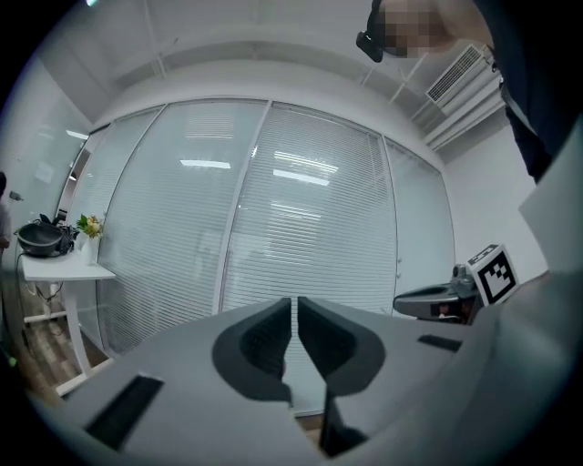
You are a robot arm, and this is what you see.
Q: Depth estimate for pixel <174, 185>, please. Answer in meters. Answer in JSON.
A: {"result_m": 0.579}
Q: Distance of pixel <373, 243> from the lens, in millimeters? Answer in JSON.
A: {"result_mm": 762}
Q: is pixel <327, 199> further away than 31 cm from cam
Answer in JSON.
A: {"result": true}
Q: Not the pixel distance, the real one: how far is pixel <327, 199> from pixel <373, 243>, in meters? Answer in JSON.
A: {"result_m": 0.385}
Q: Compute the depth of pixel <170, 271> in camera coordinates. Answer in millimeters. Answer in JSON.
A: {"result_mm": 544}
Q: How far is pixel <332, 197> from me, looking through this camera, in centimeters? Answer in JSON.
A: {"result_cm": 74.2}
